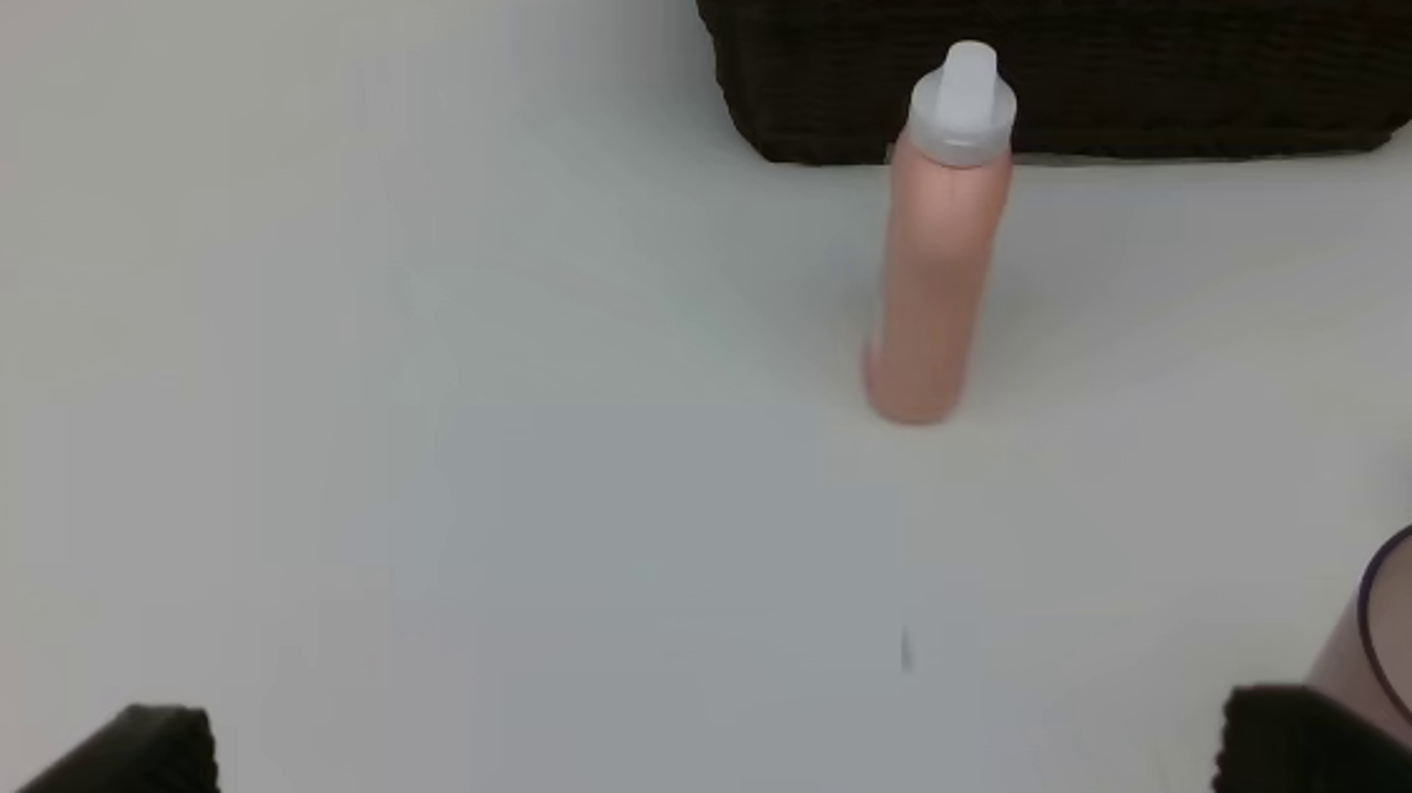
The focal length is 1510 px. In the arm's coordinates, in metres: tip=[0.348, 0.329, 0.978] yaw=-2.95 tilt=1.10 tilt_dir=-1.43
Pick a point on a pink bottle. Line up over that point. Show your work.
Pink bottle: at (942, 243)
Going straight down, the gripper lands: below the picture
Error right in the picture ~ 0.085 m
Error up in the picture ~ 0.231 m
Picture right, in the arm's axes = (cos(yaw), sin(yaw)) = (cos(-2.95), sin(-2.95)) = (-0.982, -0.190)
Picture up, in the arm's axes = (-sin(yaw), cos(yaw)) = (0.190, -0.982)
Move = error right * picture right + error up * picture up = 0.085 * (-0.982, -0.190) + 0.231 * (0.190, -0.982) = (-0.040, -0.243) m
Goal = tip + move = (0.348, 0.329) + (-0.040, -0.243) = (0.308, 0.086) m
Length of the move = sqrt((-0.040)**2 + (-0.243)**2) = 0.246 m
Lined up already (within 0.02 m)? 0.246 >= 0.02, so no
